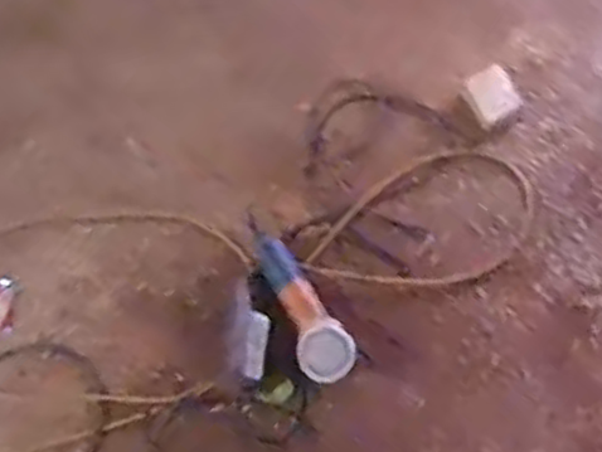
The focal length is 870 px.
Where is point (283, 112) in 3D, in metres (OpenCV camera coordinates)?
(-0.029, -0.200, 1.539)

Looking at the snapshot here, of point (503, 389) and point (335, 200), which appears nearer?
point (503, 389)

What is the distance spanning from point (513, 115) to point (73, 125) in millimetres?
777

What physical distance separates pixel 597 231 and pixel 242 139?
2.064ft

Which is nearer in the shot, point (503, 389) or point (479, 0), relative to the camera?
point (503, 389)

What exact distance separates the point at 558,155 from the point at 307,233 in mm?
448

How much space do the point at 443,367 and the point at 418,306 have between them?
4.20 inches

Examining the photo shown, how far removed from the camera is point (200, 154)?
153.7 centimetres

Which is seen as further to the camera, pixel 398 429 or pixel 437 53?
pixel 437 53

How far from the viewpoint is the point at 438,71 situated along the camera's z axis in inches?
59.10

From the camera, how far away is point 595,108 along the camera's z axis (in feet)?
4.77

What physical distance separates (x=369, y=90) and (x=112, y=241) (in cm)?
51.1

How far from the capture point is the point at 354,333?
141.1 centimetres

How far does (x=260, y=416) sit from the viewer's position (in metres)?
1.38

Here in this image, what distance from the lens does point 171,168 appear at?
1.54 meters

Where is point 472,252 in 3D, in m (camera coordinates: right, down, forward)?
(0.287, 0.044, 1.435)

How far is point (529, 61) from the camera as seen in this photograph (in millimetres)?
1490

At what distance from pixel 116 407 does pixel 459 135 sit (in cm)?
72.1

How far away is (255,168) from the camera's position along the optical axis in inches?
59.95

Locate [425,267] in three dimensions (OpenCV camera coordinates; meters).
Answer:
(0.207, 0.069, 1.438)

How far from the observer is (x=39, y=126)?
5.273 ft
